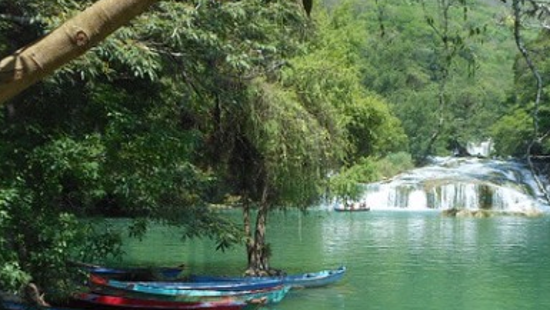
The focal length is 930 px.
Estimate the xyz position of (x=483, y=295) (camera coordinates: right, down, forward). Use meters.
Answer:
(3.87, 2.59, 17.23)

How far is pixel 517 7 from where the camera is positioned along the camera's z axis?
10.5 feet

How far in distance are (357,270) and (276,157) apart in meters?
6.33

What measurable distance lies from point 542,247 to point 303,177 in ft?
44.2

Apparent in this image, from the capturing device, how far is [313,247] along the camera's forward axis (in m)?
24.9

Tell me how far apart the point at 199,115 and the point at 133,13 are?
1132cm

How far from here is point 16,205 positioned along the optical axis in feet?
27.8

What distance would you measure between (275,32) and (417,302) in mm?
6536

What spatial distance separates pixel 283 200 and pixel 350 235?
13791mm

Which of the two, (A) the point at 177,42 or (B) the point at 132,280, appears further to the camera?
(B) the point at 132,280

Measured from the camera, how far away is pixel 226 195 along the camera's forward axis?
16245 millimetres

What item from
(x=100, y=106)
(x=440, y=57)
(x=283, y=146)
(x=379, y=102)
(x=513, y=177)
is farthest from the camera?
(x=513, y=177)

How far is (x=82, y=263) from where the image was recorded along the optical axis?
10.1 m

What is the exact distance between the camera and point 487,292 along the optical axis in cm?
1760

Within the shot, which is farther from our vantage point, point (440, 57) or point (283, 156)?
point (283, 156)

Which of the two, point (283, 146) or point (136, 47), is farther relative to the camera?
point (283, 146)

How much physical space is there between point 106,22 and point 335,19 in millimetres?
20507

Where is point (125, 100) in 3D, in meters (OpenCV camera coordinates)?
(-1.66, -0.61, 10.48)

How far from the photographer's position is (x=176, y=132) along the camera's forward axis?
33.4 ft

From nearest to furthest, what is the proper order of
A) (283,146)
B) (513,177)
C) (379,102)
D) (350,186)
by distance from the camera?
(283,146)
(350,186)
(379,102)
(513,177)

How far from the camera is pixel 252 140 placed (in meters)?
14.2

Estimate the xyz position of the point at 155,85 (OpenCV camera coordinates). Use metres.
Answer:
(-1.40, -0.83, 11.00)

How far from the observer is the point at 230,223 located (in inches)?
489
